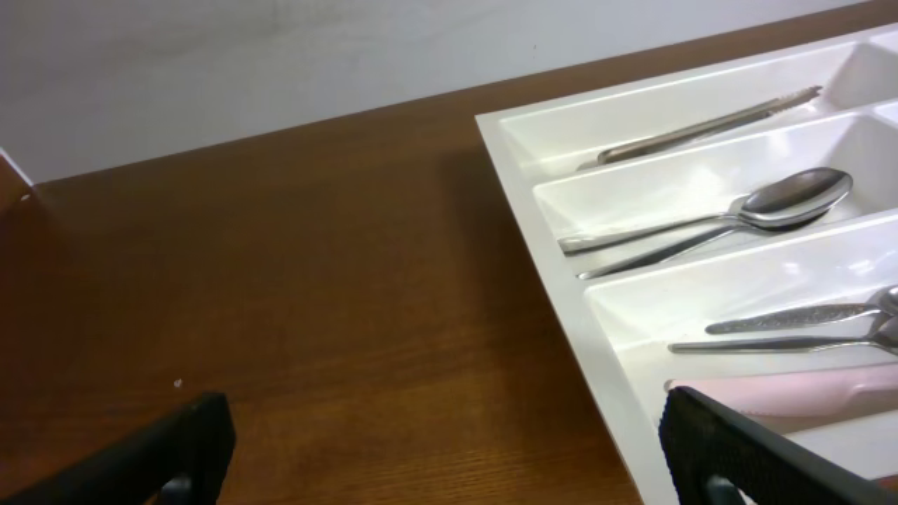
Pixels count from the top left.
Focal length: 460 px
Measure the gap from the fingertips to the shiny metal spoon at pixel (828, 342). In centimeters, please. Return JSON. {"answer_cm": 25.6}
